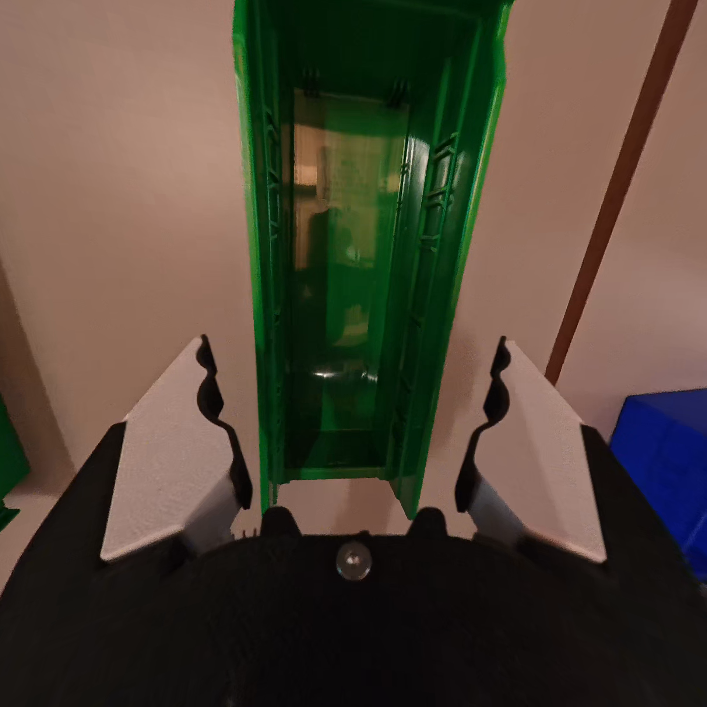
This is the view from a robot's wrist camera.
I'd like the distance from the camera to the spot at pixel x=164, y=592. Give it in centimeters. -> The z-distance from the camera to the spot at pixel x=164, y=592 is 4.6 cm.
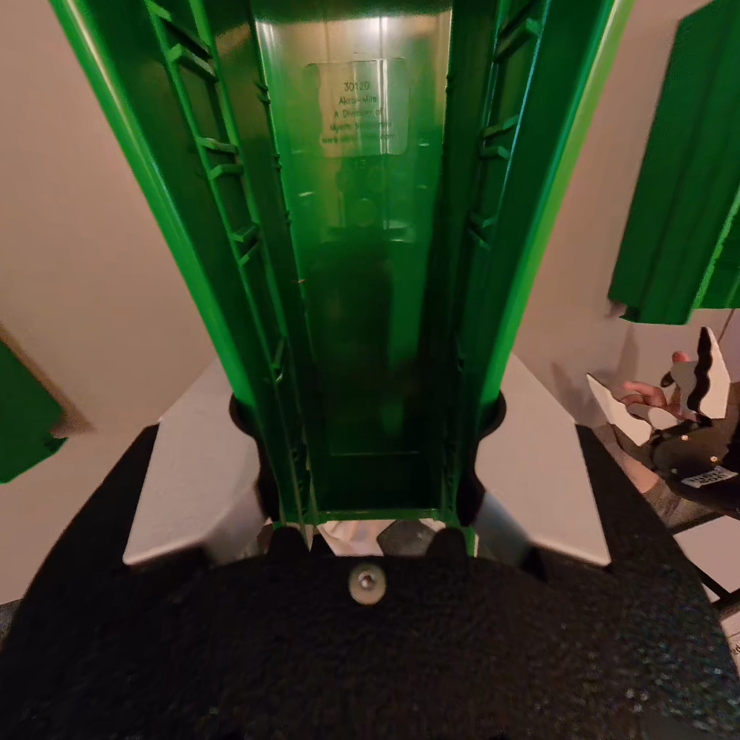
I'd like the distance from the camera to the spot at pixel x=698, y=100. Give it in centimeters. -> The z-distance from the camera to the spot at pixel x=698, y=100 is 28.6 cm.
